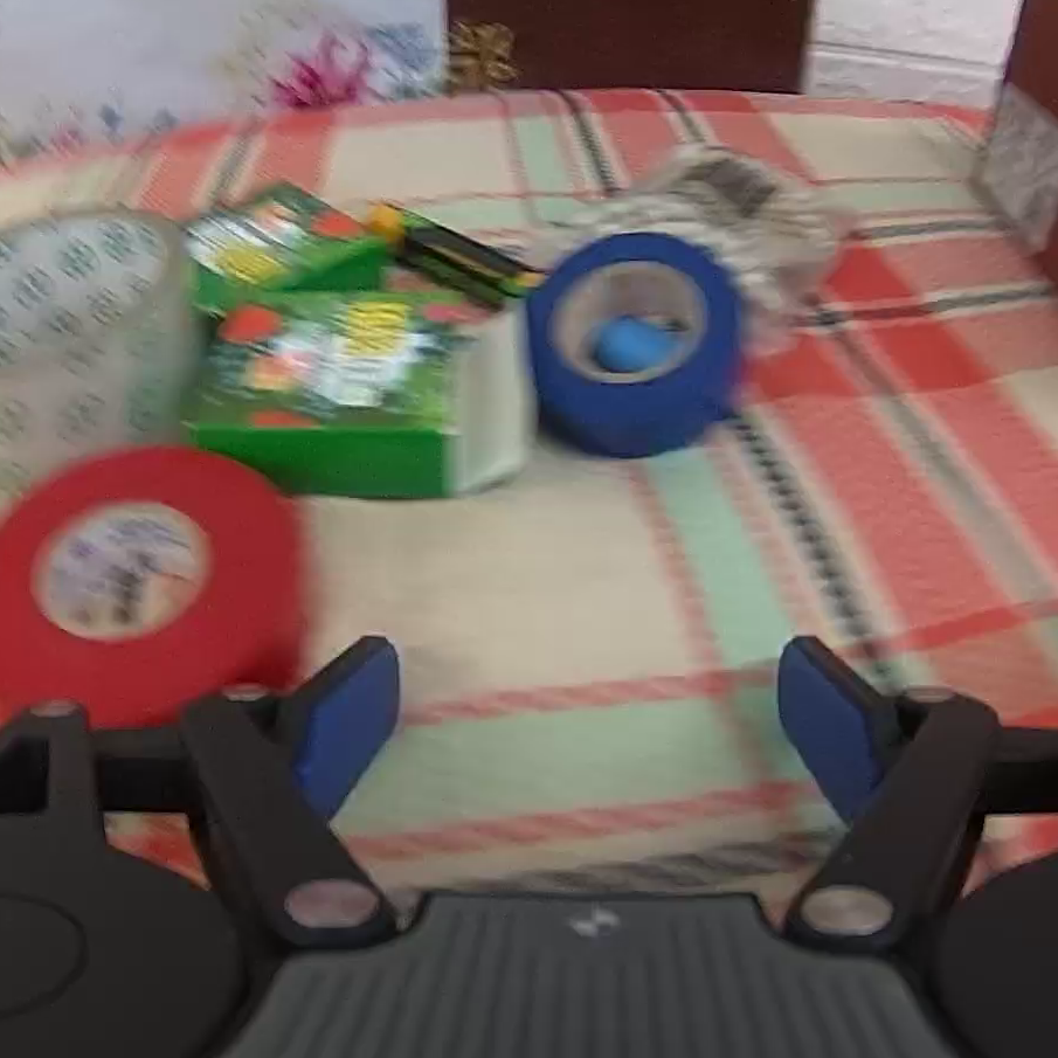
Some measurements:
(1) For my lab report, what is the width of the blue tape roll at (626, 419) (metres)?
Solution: 0.050 m
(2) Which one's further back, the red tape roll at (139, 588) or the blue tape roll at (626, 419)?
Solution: The blue tape roll
